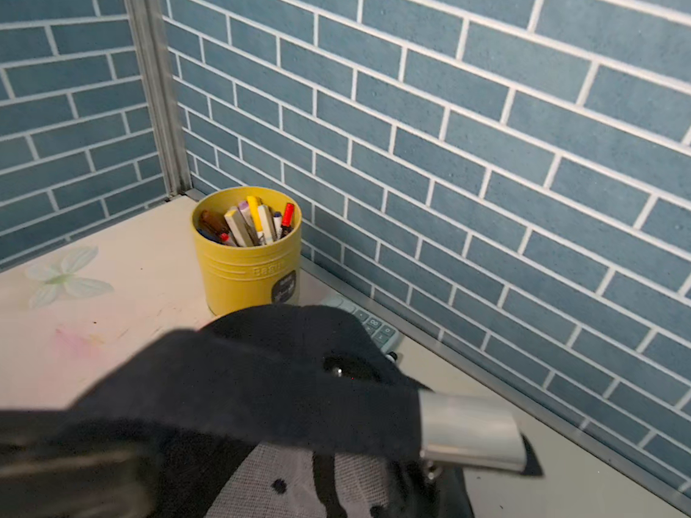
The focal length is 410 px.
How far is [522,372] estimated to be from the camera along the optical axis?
0.52m

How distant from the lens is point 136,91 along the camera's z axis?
717 millimetres

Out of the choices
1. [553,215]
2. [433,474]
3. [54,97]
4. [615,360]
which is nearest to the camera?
[433,474]

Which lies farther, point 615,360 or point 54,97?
point 54,97

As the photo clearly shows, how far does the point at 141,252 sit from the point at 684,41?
2.305 ft

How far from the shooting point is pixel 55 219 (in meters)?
0.72

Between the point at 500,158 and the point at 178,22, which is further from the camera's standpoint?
the point at 178,22

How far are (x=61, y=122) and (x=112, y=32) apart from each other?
142 mm

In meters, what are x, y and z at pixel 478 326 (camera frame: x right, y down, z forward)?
(0.182, 0.085, 0.536)

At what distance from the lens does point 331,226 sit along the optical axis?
636 millimetres

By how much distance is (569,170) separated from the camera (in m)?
0.37

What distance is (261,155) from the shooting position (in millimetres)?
668

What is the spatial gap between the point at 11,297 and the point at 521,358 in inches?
25.84

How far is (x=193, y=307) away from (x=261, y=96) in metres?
0.29

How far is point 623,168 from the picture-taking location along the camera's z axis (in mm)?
338

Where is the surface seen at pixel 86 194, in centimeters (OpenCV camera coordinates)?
(-40.3, -9.8, 73.4)

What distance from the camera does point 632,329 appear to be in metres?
0.40
